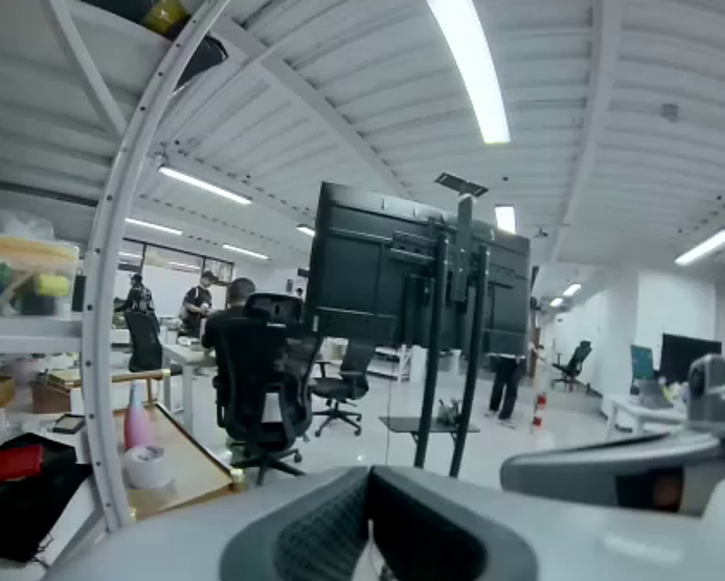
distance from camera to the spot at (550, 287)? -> Approx. 418.8 cm.
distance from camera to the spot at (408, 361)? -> Approx. 479.9 cm.
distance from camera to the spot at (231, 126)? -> Approx. 221.5 cm.
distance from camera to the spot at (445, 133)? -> Approx. 222.1 cm.
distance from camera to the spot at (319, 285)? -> Approx. 106.4 cm.
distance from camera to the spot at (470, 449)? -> Approx. 203.3 cm.
